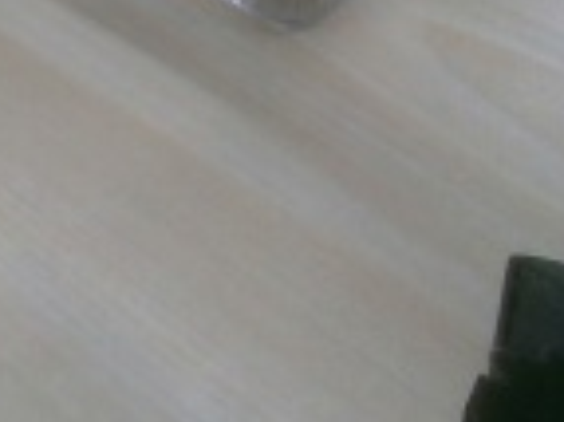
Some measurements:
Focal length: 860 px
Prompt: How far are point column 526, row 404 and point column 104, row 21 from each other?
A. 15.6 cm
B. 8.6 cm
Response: A

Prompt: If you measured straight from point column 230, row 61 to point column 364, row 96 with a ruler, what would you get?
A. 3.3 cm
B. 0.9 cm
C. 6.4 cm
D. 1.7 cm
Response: A

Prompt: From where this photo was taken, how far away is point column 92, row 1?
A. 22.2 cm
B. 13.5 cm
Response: A

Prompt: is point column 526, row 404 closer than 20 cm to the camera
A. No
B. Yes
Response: B

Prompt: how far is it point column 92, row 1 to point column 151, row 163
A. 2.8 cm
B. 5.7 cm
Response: B

